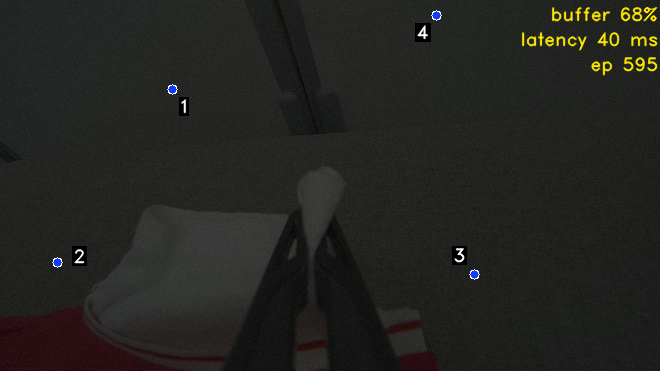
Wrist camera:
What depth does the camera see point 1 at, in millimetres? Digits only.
581

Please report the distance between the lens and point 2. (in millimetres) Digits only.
221

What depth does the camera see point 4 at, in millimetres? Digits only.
430

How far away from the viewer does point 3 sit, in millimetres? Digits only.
171

